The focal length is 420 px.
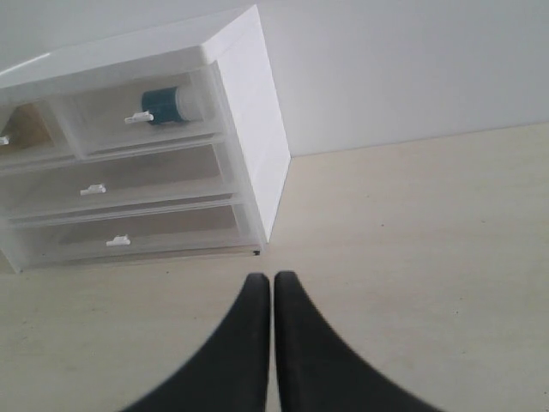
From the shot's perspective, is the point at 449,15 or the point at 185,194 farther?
the point at 449,15

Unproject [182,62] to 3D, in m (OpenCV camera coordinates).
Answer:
(-0.083, -0.115, 0.388)

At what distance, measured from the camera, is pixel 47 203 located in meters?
0.524

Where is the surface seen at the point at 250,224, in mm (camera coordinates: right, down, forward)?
(-26, 42, 488)

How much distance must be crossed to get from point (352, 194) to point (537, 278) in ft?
0.781

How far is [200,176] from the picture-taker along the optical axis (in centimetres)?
48.5

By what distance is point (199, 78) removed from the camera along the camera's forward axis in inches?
15.85

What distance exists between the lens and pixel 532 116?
60.7 centimetres

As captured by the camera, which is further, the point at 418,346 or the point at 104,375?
the point at 104,375

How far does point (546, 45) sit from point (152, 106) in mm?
506

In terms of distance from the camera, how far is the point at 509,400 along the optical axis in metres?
0.287

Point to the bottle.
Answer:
(164, 105)

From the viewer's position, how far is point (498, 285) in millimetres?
376

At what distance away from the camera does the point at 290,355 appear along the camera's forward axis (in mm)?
76

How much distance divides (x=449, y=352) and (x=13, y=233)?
53.2cm

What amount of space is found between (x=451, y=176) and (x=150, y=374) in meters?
0.420

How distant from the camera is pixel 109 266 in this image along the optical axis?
1.788ft

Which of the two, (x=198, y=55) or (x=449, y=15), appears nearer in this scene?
(x=198, y=55)
